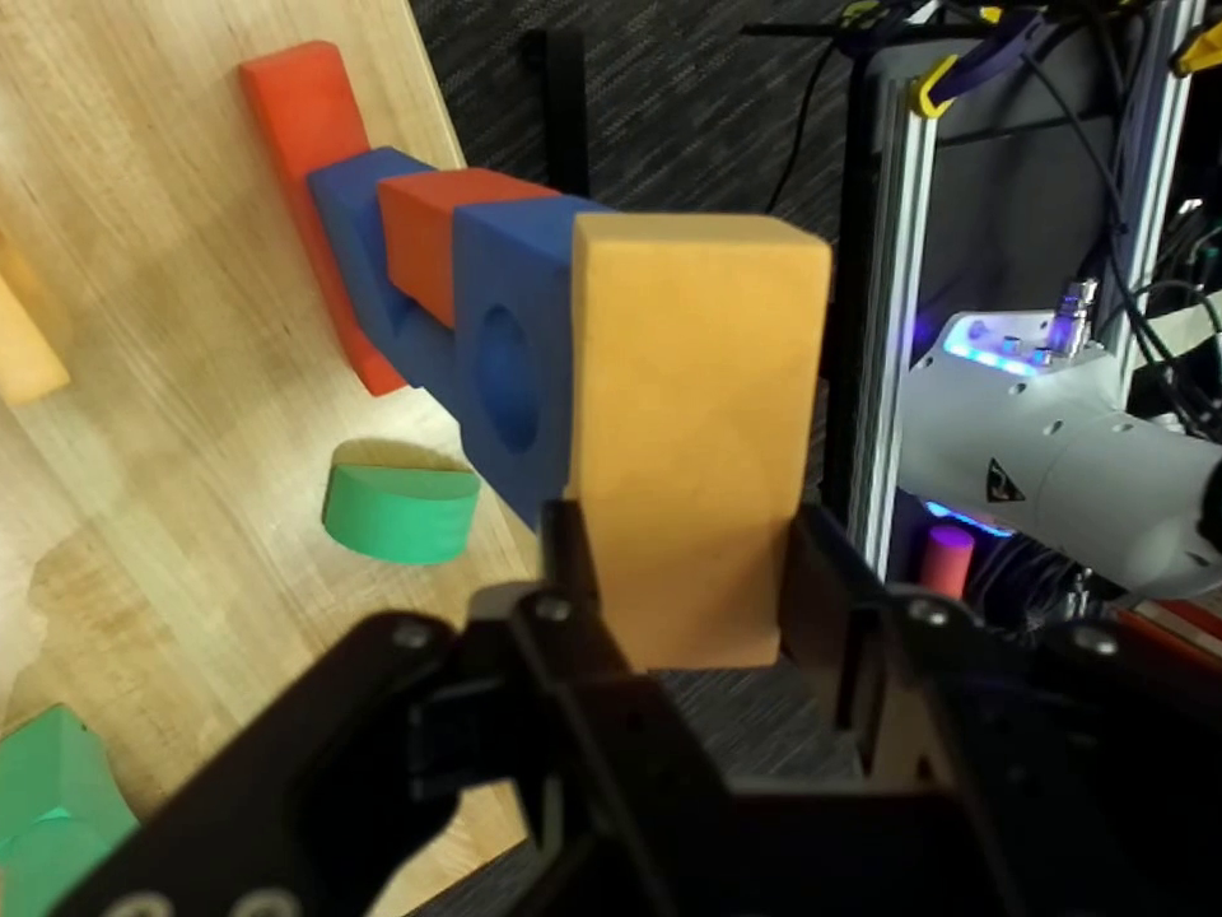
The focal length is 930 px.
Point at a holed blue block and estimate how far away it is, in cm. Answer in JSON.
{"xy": [512, 233], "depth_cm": 22.3}
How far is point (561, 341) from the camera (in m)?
0.206
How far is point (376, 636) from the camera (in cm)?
11.6
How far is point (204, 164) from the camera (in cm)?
40.6
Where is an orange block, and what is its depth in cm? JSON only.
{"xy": [421, 195], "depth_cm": 28.6}
